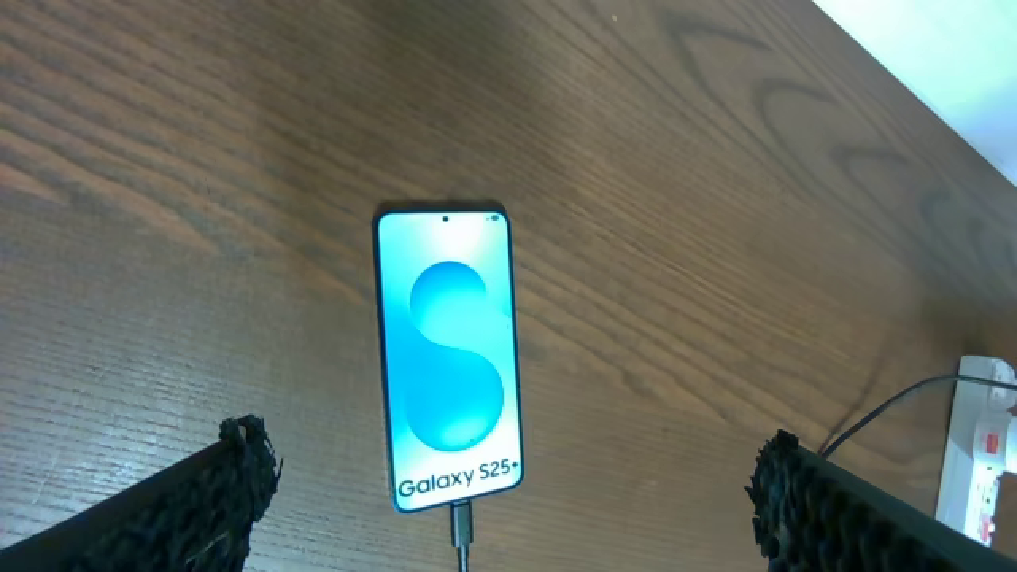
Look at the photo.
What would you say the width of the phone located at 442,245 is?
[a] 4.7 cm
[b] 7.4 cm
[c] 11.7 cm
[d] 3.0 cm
b

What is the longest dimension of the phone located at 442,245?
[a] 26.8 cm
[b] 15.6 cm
b

